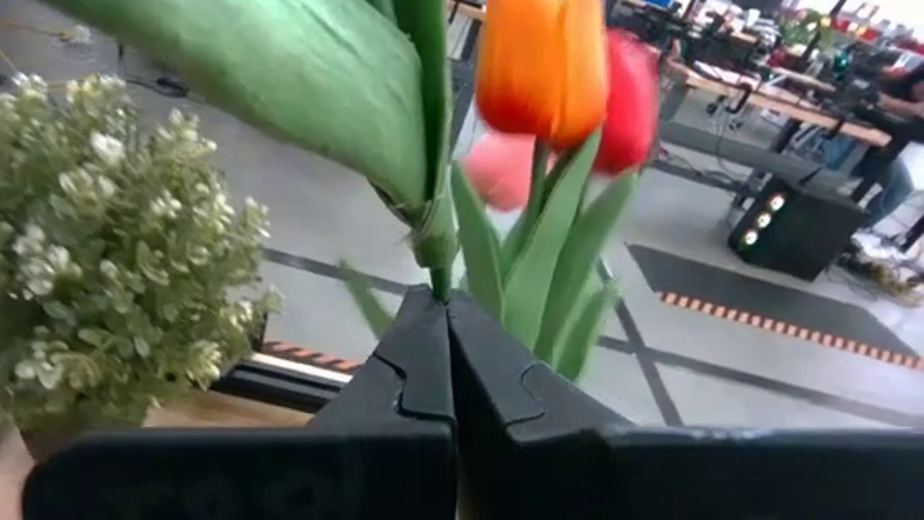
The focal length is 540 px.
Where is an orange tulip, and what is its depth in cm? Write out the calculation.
Location: (543, 54)
Endpoints: (480, 56), (605, 56)
Apparent size = 605 - 480 = 125 px
Real size ~ 3.3 cm
Distance = focal length * real size / apparent size = 540 * 3.3 / 125 = 14.3 cm
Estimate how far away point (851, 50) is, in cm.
313.7
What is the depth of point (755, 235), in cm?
296.2
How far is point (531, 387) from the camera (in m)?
0.07
